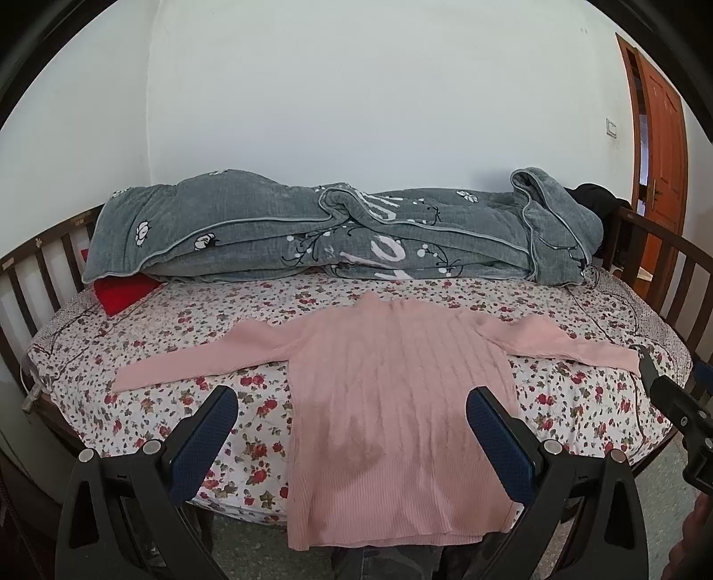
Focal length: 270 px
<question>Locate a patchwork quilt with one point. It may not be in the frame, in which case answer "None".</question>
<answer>None</answer>
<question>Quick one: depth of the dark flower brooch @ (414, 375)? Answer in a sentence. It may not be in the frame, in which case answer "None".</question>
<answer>None</answer>
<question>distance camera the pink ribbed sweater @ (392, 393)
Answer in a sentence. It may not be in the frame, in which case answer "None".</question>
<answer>The pink ribbed sweater @ (392, 393) has a depth from the camera of 38.5cm.</answer>
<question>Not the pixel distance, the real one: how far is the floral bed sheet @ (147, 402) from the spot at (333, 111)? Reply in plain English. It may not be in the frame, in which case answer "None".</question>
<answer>Straight-line distance, the floral bed sheet @ (147, 402) to the spot at (333, 111): 104.9cm.</answer>
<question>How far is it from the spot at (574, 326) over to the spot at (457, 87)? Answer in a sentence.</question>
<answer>distance from the spot at (574, 326) to the spot at (457, 87) is roughly 93.5cm</answer>
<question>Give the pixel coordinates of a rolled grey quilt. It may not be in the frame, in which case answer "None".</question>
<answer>(334, 232)</answer>
